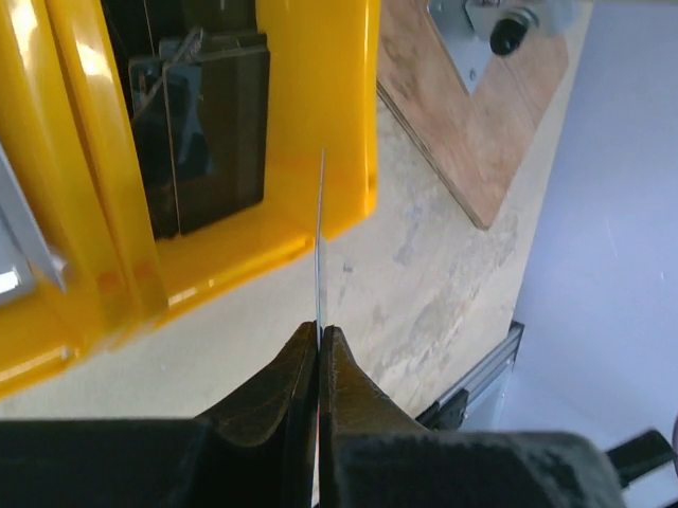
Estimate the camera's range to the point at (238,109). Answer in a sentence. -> The point at (238,109) appears at a camera distance of 20.8 cm.
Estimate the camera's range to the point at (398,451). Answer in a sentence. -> The point at (398,451) appears at a camera distance of 3.1 cm.
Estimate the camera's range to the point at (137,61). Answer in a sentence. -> The point at (137,61) appears at a camera distance of 16.6 cm.
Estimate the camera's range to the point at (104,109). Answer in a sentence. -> The point at (104,109) appears at a camera distance of 11.4 cm.
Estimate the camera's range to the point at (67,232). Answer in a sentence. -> The point at (67,232) appears at a camera distance of 12.1 cm.
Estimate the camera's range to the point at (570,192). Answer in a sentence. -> The point at (570,192) appears at a camera distance of 65.8 cm.
